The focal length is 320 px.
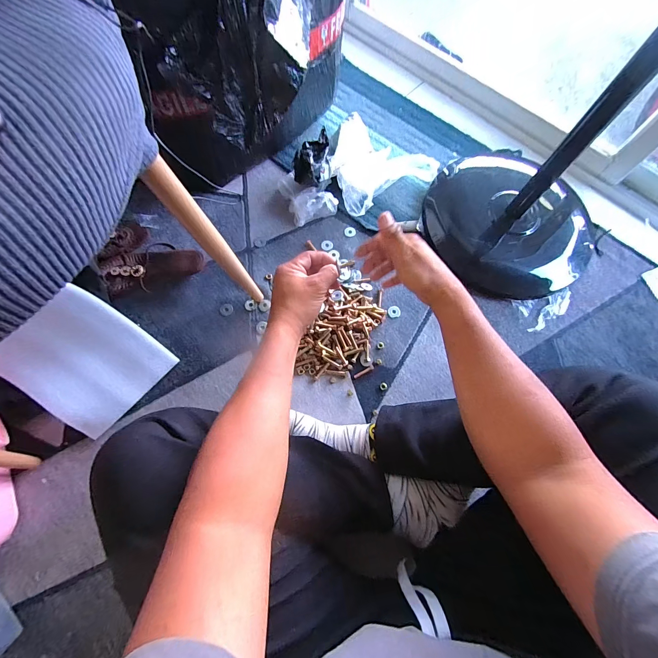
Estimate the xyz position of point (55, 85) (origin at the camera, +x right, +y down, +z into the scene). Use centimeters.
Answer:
(-21.5, -19.1, 25.0)

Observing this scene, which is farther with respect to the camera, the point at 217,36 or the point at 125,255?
the point at 125,255

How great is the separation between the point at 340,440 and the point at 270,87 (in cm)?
57.4

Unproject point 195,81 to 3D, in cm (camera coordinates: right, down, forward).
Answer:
(-20.1, -37.3, 47.9)

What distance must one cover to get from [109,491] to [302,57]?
64.9 centimetres

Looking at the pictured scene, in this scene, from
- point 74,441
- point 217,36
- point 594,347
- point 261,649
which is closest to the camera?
point 261,649

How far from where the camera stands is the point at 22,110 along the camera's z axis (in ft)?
0.773

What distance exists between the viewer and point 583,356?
2.025ft

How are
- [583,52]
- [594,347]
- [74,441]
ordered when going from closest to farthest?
1. [74,441]
2. [594,347]
3. [583,52]

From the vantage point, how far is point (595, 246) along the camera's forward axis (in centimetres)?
68.6

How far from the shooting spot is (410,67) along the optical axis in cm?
88.0

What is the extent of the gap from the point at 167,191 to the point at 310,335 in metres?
0.332

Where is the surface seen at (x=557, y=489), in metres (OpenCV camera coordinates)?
(0.205, 0.144, 0.285)

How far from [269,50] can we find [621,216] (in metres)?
0.810

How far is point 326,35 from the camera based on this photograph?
2.020 ft

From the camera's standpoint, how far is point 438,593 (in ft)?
1.460

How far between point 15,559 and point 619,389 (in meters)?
0.859

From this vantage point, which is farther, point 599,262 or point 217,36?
point 599,262

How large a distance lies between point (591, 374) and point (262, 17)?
643 mm

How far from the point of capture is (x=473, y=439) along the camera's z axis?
37.2cm

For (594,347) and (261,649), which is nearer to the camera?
(261,649)

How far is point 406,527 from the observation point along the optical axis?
46.2 cm

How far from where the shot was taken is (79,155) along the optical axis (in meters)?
0.242
